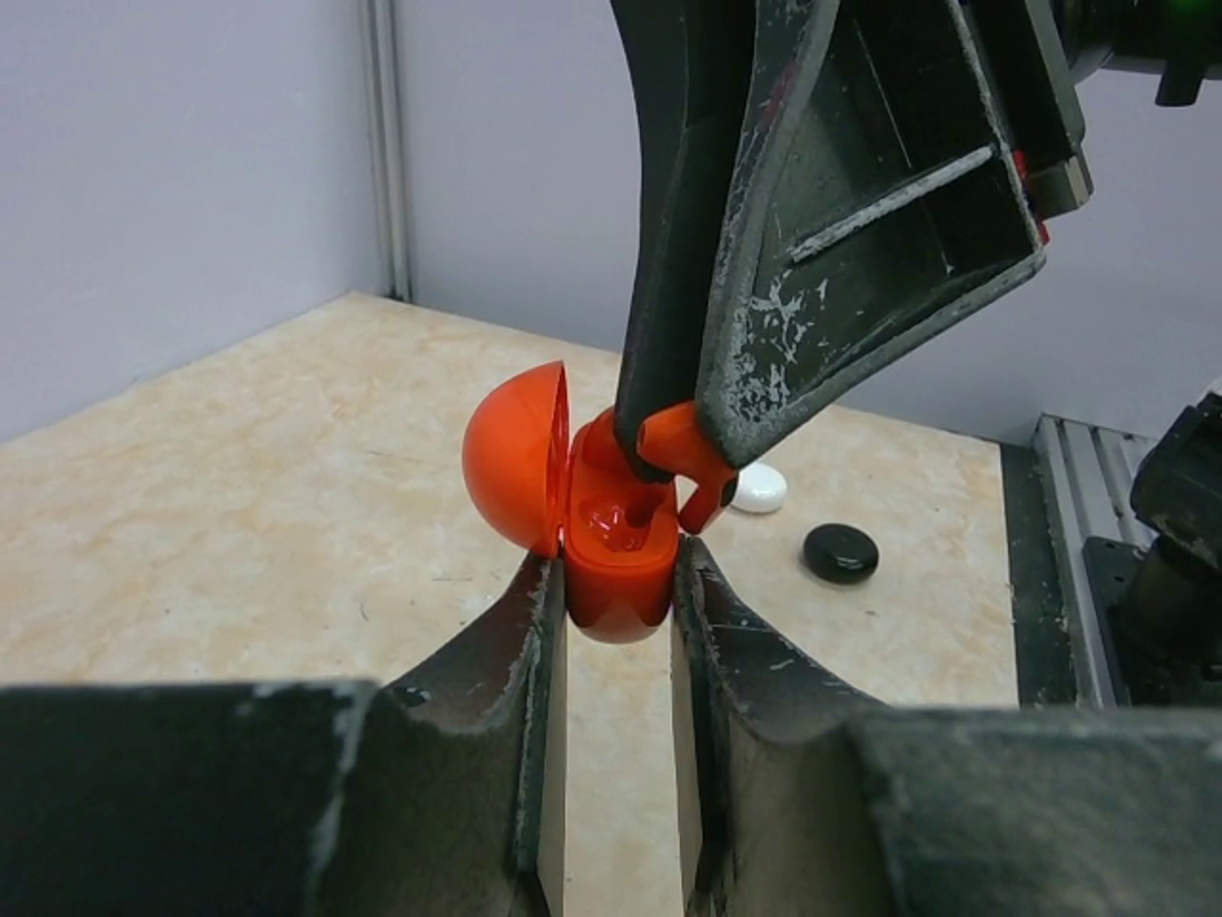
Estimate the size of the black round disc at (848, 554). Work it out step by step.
True size ≈ 4.7 cm
Edge pixels: (802, 554), (877, 554)
Apparent size = 877 − 802 = 75 px
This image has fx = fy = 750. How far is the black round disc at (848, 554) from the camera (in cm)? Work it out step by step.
Depth = focal length × true size / apparent size = 750 × 4.7 / 75 = 47.0 cm
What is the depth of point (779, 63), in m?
0.12
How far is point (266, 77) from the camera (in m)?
0.68
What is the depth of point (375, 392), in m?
0.65
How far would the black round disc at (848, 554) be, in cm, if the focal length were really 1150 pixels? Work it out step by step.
Depth = focal length × true size / apparent size = 1150 × 4.7 / 75 = 72.1 cm
